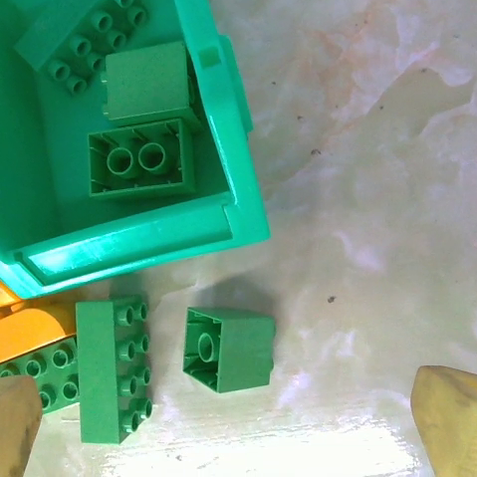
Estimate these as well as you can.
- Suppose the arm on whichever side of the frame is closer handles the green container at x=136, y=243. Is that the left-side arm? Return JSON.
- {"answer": "yes"}
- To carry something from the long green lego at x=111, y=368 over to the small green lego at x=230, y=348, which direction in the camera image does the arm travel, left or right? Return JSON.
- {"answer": "right"}
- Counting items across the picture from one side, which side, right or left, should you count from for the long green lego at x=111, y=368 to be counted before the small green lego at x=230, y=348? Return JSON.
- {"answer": "left"}
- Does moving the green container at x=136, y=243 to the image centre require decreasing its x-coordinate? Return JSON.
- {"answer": "no"}
